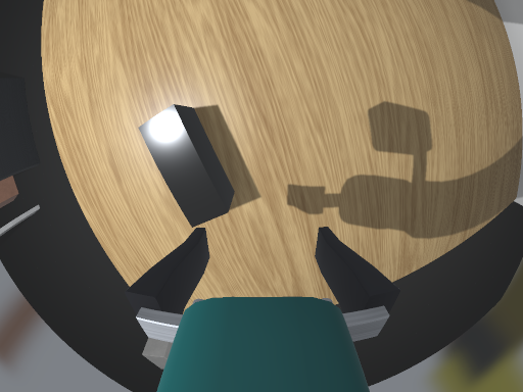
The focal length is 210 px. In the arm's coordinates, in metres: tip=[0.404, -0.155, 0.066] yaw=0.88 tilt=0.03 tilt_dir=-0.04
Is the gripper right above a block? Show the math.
Block: at (188, 163)
Where the gripper would land: (259, 182)
Error right in the image ≈ -0.060 m
Error up in the image ≈ 0.035 m
Image right, in the arm's axes = (cos(yaw), sin(yaw)) = (cos(0.88), sin(0.88)) = (0.637, 0.771)
Image up, in the arm's axes = (-sin(yaw), cos(yaw)) = (-0.771, 0.637)
Move = error right * image right + error up * image up = -0.060 * (0.637, 0.771) + 0.035 * (-0.771, 0.637) = (-0.065, -0.024) m
Target = tip + move = (0.404, -0.155) + (-0.065, -0.024) = (0.339, -0.179) m
Distance to move = sqrt((-0.065)^2 + (-0.024)^2) = 0.069 m
Lined up (within 0.02 m)? 0.069 >= 0.02, so no
